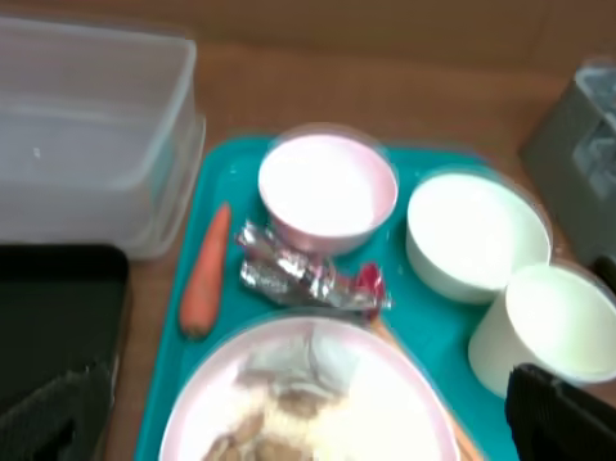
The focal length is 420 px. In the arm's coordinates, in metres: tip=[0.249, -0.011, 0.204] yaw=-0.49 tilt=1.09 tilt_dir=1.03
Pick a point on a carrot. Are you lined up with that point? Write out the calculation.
Carrot: pixel (203, 288)
Where the gripper would land, going straight down: below the image
Error right in the image ≈ -0.059 m
Error up in the image ≈ 0.118 m
Image right, in the arm's axes = (cos(yaw), sin(yaw)) = (cos(-0.49), sin(-0.49)) = (0.882, -0.471)
Image up, in the arm's axes = (-sin(yaw), cos(yaw)) = (0.471, 0.882)
Move = error right × image right + error up × image up = -0.059 × (0.882, -0.471) + 0.118 × (0.471, 0.882) = (0.004, 0.132) m
New position = tip + move = (0.249, -0.011) + (0.004, 0.132) = (0.253, 0.121) m
Distance to move = √(0.004² + 0.132²) = 0.132 m
Lined up (within 0.02 m)? 0.132 ≥ 0.02, so no
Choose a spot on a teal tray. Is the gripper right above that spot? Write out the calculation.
Teal tray: pixel (432, 324)
Where the gripper would land, going straight down: below the image
Error right in the image ≈ 0.121 m
Error up in the image ≈ 0.110 m
Image right, in the arm's axes = (cos(yaw), sin(yaw)) = (cos(-0.49), sin(-0.49)) = (0.882, -0.471)
Image up, in the arm's axes = (-sin(yaw), cos(yaw)) = (0.471, 0.882)
Move = error right × image right + error up × image up = 0.121 × (0.882, -0.471) + 0.110 × (0.471, 0.882) = (0.159, 0.040) m
New position = tip + move = (0.249, -0.011) + (0.159, 0.040) = (0.408, 0.029) m
Distance to move = √(0.159² + 0.040²) = 0.164 m
Lined up (within 0.02 m)? 0.164 ≥ 0.02, so no
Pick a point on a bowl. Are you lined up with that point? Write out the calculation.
Bowl: pixel (479, 234)
Where the gripper would land, going straight down: below the image
Error right in the image ≈ 0.170 m
Error up in the image ≈ 0.189 m
Image right, in the arm's axes = (cos(yaw), sin(yaw)) = (cos(-0.49), sin(-0.49)) = (0.882, -0.471)
Image up, in the arm's axes = (-sin(yaw), cos(yaw)) = (0.471, 0.882)
Move = error right × image right + error up × image up = 0.170 × (0.882, -0.471) + 0.189 × (0.471, 0.882) = (0.239, 0.087) m
New position = tip + move = (0.249, -0.011) + (0.239, 0.087) = (0.488, 0.076) m
Distance to move = √(0.239² + 0.087²) = 0.254 m
Lined up (within 0.02 m)? 0.254 ≥ 0.02, so no
